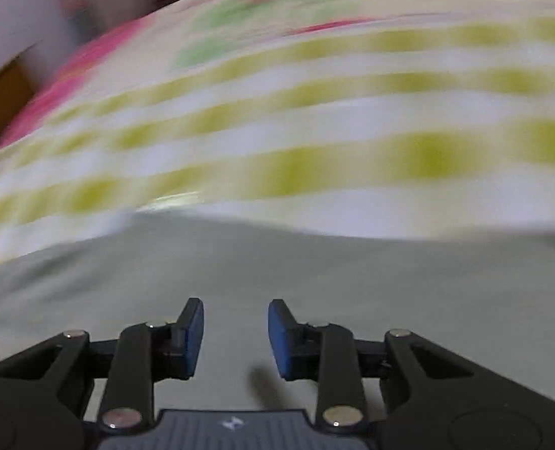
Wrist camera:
(1) Figure out whether pixel 143,116 or pixel 19,111 is nearer the camera.
Solution: Pixel 143,116.
(2) Looking at this photo, is pixel 43,16 or pixel 475,92 farther from where the picture was taken?
Solution: Pixel 43,16.
(3) Estimate how far pixel 265,124 lies from pixel 19,111 in the physical scene.
Solution: 1398 millimetres.
(4) Can you tell me which is farther away, pixel 269,269 or pixel 265,124?
Solution: Pixel 265,124.
(5) Where along the depth axis is pixel 82,218, counting from the camera?
Solution: 362 millimetres.
(6) Any idea how far pixel 43,16 is from pixel 143,116?
Solution: 2071 millimetres.
(7) How long would a straight line from pixel 82,218 to pixel 269,269 be?
Solution: 232 millimetres.
